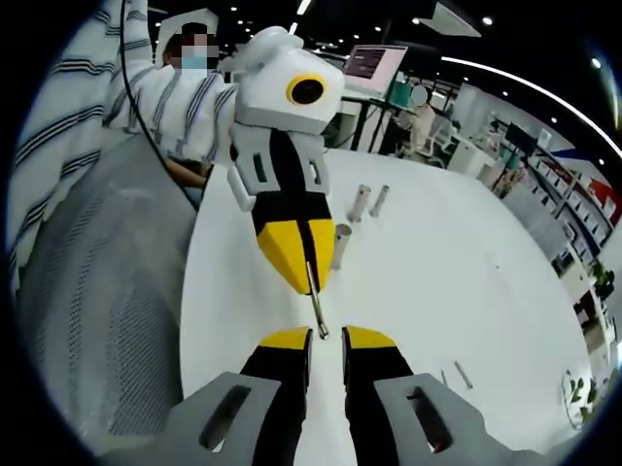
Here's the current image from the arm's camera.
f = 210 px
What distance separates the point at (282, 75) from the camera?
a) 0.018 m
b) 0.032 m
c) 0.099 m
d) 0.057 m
c
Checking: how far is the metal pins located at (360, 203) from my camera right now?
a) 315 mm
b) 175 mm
a
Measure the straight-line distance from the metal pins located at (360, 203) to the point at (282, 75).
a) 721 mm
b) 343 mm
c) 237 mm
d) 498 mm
c
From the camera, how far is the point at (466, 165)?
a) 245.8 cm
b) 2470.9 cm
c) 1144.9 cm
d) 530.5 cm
a
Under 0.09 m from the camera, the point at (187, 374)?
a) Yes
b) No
b
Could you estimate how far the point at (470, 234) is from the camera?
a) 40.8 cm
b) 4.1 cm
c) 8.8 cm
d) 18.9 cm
a
